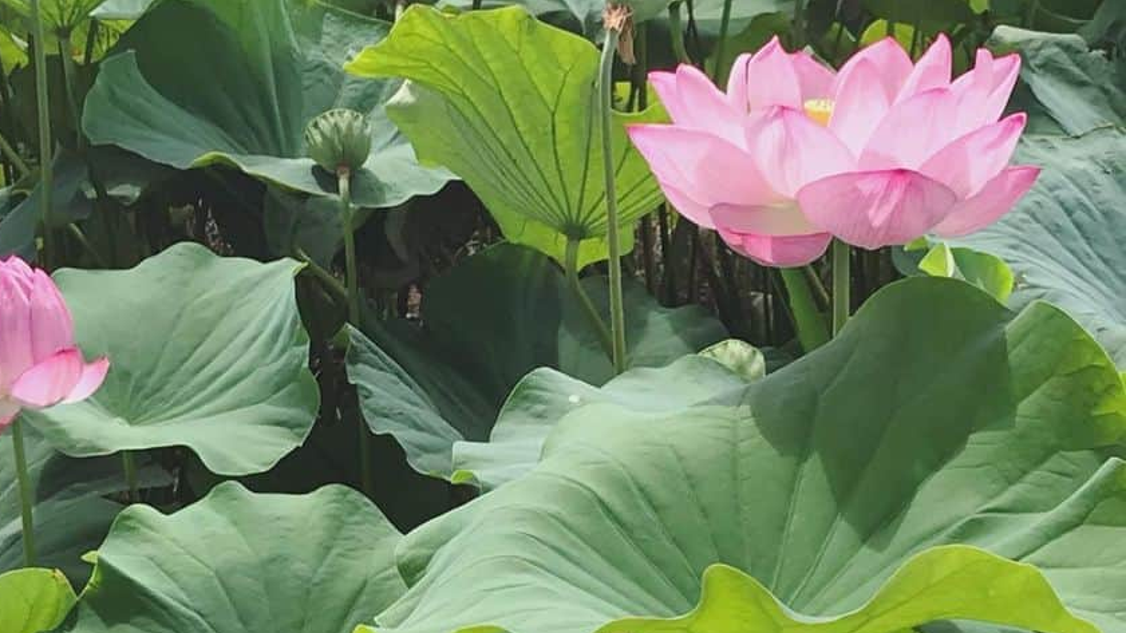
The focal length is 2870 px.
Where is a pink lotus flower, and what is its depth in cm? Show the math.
Position in the image: (837, 149)
Edges: (646, 157), (1019, 137)
Span in pixels = √((1019 - 646)² + (157 - 137)²) = 374 px
Physical span ≈ 22.1 cm
Distance from the camera = focal length · physical span / span in pixels = 2870 · 22.1 / 374 = 169.6 cm
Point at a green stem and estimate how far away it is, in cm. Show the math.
Position in the image: (609, 196)
Edges: (607, 30), (616, 374)
Span in pixels = √((616 - 607)² + (374 - 30)²) = 344 px
Physical span ≈ 22.5 cm
Distance from the camera = focal length · physical span / span in pixels = 2870 · 22.5 / 344 = 187.7 cm
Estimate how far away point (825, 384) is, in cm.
170.7
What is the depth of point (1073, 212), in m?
2.031
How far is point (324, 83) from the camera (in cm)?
236.4
